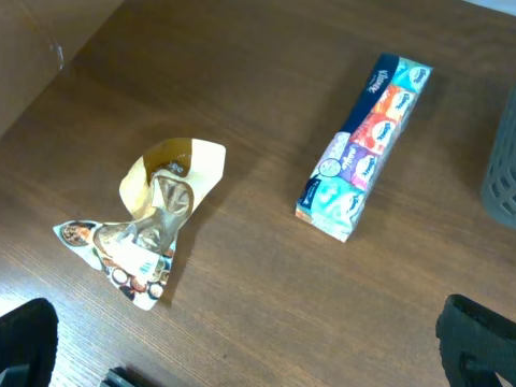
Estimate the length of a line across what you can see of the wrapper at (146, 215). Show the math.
Physical size ≈ 20.1 cm
Endpoints: (100, 270), (209, 142)
Size in the image = √((209 - 100)² + (270 - 142)²) = 168 px
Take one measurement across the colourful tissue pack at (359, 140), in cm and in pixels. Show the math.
Physical size ≈ 6.4 cm
Endpoints: (340, 131), (387, 154)
Size in the image = √((387 - 340)² + (154 - 131)²) = 52 px
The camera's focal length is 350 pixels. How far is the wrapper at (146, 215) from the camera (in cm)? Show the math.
Depth = focal length · physical size / size in the image = 350 · 20.1 / 168 = 41.9 cm
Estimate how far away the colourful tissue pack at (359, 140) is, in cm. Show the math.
Depth = focal length · physical size / size in the image = 350 · 6.4 / 52 = 43.1 cm
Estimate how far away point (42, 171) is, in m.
0.502
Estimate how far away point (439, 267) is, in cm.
42.7
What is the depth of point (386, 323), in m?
0.406
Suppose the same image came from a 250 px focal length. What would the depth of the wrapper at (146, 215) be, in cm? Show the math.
Depth = focal length · physical size / size in the image = 250 · 20.1 / 168 = 29.9 cm
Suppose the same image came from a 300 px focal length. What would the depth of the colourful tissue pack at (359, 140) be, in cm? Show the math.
Depth = focal length · physical size / size in the image = 300 · 6.4 / 52 = 36.9 cm
